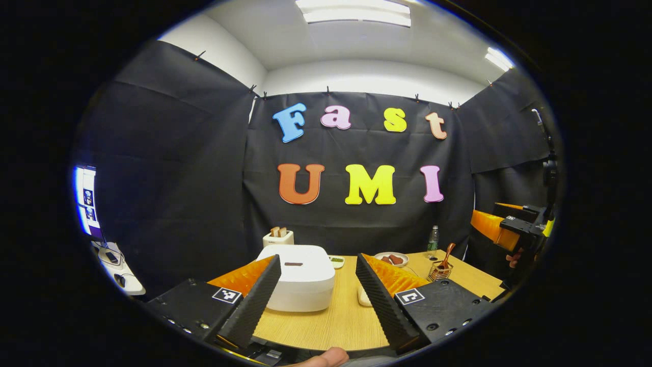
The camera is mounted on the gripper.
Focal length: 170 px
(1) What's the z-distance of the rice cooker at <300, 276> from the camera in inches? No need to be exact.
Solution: roughly 13 inches
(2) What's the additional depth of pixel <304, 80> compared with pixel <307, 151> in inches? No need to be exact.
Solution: roughly 23 inches
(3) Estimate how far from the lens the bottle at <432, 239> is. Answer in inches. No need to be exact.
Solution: roughly 27 inches
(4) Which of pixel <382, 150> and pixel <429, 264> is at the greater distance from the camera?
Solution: pixel <382, 150>
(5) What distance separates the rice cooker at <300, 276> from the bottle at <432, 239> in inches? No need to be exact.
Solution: roughly 29 inches
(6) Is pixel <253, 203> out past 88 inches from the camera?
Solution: no
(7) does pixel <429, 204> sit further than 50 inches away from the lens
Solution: no
